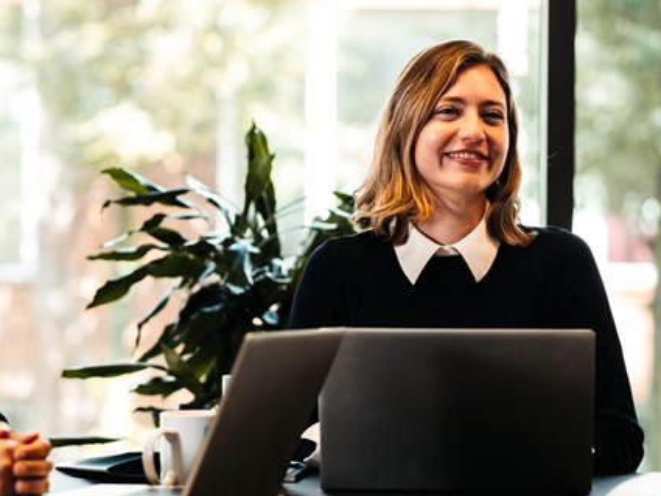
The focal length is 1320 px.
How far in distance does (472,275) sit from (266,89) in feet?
4.50

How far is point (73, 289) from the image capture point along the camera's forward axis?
3.86 metres

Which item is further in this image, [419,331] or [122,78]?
[122,78]

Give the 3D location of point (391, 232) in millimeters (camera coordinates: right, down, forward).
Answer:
(113, -29, 2459)

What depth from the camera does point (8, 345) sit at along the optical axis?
3841mm

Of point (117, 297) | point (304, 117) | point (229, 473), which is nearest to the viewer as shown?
point (229, 473)

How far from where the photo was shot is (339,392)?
168cm

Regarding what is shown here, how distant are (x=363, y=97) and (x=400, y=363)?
1.94 m

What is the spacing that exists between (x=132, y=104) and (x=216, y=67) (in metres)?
0.26

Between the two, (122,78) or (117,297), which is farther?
(122,78)

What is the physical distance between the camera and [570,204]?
322cm

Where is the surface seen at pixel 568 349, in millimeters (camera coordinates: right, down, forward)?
(296, 126, 1623)

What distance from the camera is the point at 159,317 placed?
11.9 ft

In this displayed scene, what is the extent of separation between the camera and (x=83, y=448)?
3.71 meters

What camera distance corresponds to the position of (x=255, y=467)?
161 centimetres

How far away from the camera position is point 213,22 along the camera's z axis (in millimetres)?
3690

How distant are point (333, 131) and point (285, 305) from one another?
0.82 m

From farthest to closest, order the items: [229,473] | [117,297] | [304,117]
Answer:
1. [304,117]
2. [117,297]
3. [229,473]

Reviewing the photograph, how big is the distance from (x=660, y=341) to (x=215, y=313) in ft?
4.92

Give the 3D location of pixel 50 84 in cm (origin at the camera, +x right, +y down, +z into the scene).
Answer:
(-78, -45, 378)

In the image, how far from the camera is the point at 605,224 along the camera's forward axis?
3.57 m

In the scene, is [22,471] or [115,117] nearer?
[22,471]

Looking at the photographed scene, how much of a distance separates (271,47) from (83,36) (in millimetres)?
557
